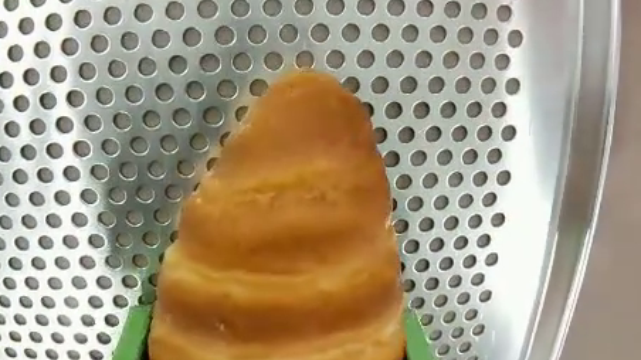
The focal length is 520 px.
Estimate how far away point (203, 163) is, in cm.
13.9
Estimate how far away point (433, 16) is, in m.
0.129
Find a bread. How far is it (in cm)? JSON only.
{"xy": [275, 346], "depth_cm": 10.3}
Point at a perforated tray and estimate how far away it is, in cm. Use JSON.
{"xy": [54, 19], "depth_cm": 12.4}
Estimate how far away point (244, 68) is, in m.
0.132
